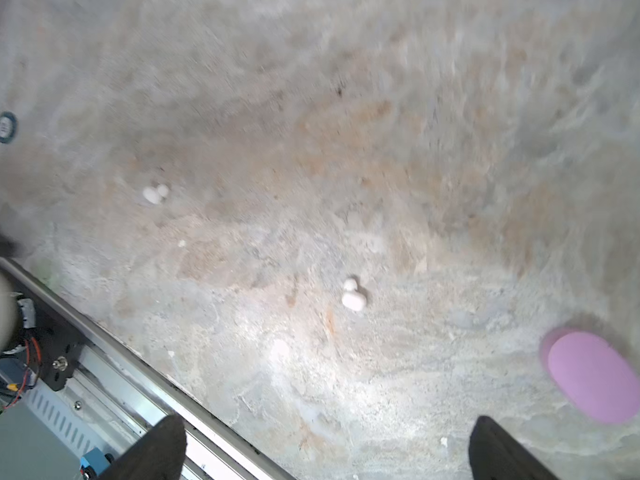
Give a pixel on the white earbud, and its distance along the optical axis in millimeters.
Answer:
(352, 294), 269 millimeters

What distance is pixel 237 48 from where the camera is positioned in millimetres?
338

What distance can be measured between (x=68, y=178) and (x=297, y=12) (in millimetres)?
333

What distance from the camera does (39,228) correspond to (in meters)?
0.408

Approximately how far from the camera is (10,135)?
1.430 ft

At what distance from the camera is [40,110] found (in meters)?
0.423

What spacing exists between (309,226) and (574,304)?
21.8cm

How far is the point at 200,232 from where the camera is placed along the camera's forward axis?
0.334 m

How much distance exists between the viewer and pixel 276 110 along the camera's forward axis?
1.044ft

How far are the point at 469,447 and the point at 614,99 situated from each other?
0.273 m

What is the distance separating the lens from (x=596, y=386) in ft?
0.669

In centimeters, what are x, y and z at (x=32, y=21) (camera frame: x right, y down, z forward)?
(-38.7, -27.6, 44.0)

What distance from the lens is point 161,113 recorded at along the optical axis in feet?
1.187

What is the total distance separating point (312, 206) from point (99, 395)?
31.8 cm

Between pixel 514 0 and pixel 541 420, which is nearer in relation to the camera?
pixel 541 420

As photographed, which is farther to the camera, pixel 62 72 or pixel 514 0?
pixel 62 72

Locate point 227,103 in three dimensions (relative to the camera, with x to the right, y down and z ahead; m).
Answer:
(-0.097, -0.132, 0.336)

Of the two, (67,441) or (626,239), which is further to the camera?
(67,441)
